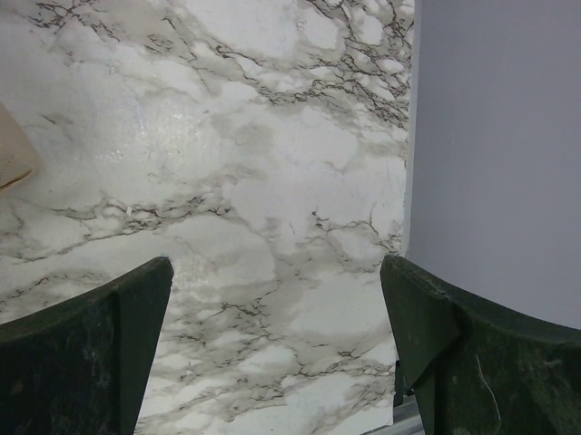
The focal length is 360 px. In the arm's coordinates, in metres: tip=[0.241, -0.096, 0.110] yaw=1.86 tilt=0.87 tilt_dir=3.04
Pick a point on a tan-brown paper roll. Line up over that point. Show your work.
Tan-brown paper roll: at (19, 158)
Spot straight below the gripper: (218, 233)
Gap right in the image ≈ -0.094 m
Gap up in the image ≈ 0.043 m
Image right, in the arm's axes = (cos(yaw), sin(yaw)) = (cos(1.86), sin(1.86)) = (-0.285, 0.958)
Image up, in the arm's axes = (-sin(yaw), cos(yaw)) = (-0.958, -0.285)
Move = gap right · image right + gap up · image up = -0.094 · (-0.285, 0.958) + 0.043 · (-0.958, -0.285) = (-0.014, -0.102) m
Target = tip + move = (0.241, -0.096) + (-0.014, -0.102) = (0.227, -0.198) m
Length of the move = √((-0.014)² + (-0.102)²) = 0.103 m
Already lined up (within 0.02 m)? 0.103 ≥ 0.02, so no
